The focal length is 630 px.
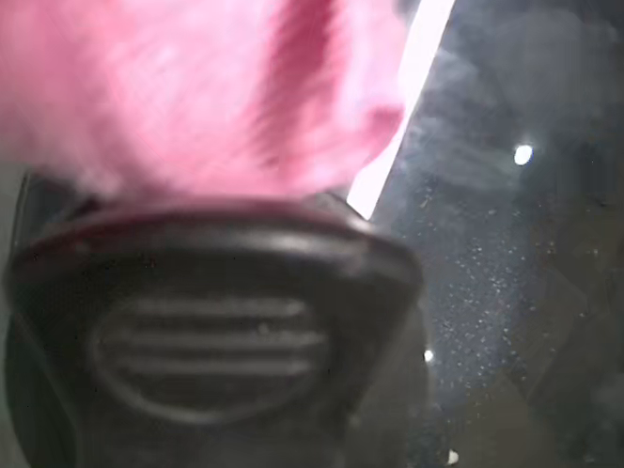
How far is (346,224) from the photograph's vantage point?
68 mm

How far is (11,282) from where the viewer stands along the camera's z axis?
6.4 cm

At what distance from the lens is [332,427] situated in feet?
0.241

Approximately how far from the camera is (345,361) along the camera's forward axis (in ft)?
0.237
